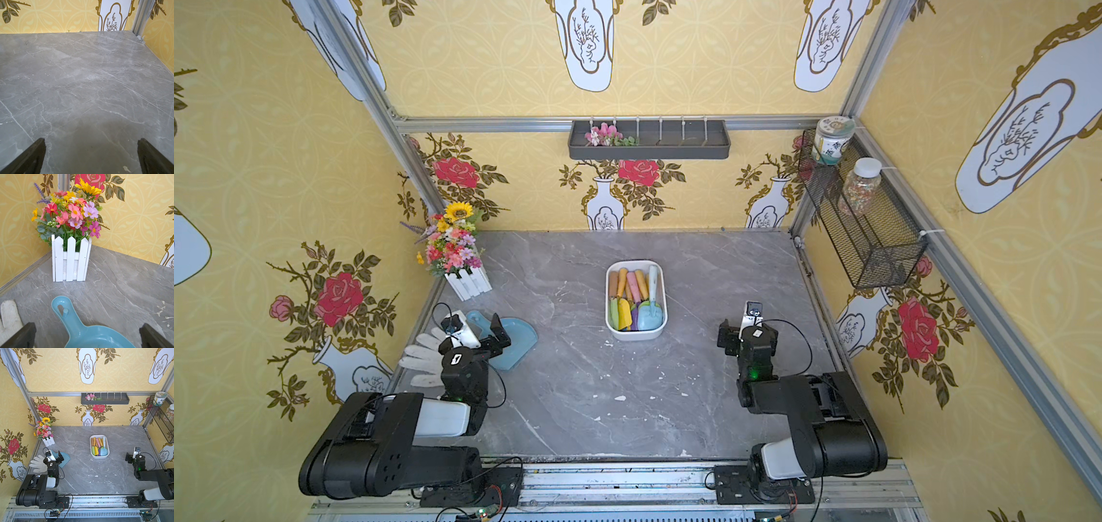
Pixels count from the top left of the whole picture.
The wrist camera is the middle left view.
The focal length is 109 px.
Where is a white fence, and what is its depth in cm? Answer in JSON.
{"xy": [70, 257], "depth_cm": 26.3}
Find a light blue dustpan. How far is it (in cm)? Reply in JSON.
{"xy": [97, 345], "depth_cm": 18.6}
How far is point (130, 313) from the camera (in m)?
0.254
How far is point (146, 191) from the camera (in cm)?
38.9
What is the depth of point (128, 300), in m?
0.284
